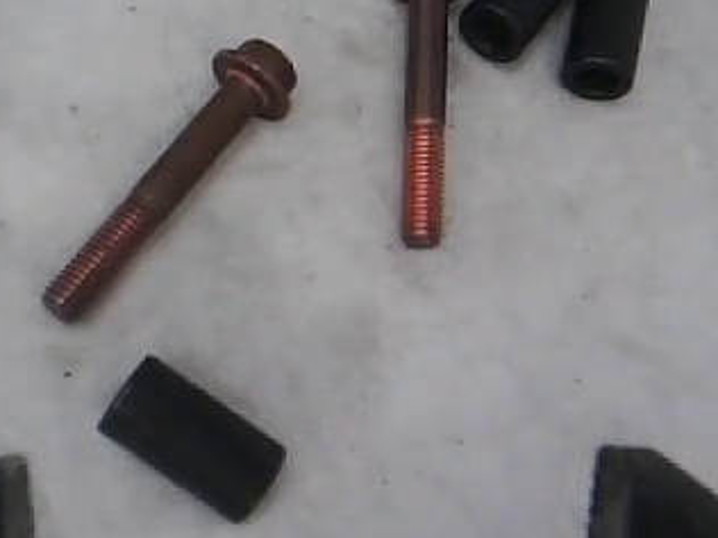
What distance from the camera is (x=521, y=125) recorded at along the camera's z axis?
275 mm

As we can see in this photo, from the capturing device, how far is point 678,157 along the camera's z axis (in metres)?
0.289

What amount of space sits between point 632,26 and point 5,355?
0.540ft

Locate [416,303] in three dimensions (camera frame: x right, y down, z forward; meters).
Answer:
(0.013, 0.008, 0.251)

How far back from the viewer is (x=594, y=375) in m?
0.262

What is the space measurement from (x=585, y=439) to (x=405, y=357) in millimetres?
46

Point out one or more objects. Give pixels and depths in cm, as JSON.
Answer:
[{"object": "loose sleeve", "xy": [194, 436], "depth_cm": 21.0}]

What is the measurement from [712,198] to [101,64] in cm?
15.6

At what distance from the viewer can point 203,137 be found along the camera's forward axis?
9.15 inches

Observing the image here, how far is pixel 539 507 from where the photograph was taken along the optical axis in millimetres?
248

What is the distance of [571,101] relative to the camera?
0.282 m

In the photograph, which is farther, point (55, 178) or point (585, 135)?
point (585, 135)

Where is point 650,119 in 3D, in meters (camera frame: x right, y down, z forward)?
(0.074, -0.038, 0.290)

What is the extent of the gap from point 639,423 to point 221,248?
10.4cm

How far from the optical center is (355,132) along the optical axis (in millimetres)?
257

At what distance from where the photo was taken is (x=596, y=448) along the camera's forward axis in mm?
257
